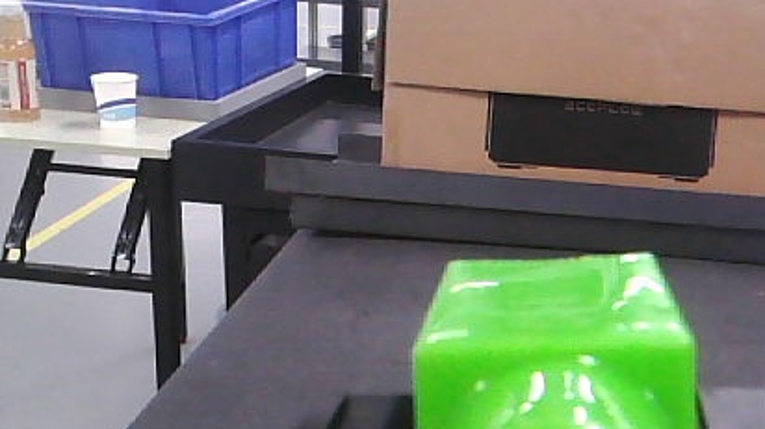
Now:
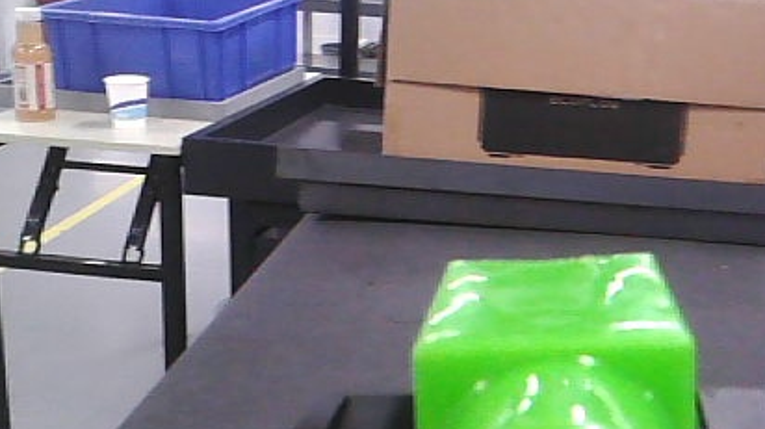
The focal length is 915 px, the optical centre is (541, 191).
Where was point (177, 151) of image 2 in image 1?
[166, 154]
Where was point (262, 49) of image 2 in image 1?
[260, 44]
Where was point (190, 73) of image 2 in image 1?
[182, 70]
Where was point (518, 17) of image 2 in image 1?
[532, 14]
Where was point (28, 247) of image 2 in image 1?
[13, 255]
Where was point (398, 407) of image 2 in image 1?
on the gripper
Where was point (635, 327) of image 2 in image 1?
moved
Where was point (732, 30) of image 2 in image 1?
out of view
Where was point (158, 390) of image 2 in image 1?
out of view
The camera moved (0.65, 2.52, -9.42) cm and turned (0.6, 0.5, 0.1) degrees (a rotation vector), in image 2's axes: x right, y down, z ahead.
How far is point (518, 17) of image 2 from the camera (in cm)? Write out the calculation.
Same point in image 1: (532, 14)
Lens distortion: small
With the camera's turn undone = (532, 14) rotated by (-0.6, -0.5, -0.1) degrees = (524, 24)
Shift in y = 24 - 17 = 7 px, too small to triangulate
Depth: about 102.4 cm
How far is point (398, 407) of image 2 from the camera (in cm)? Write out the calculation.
Same point in image 1: it moves with the camera, so can't triangulate
Depth: about 10.5 cm
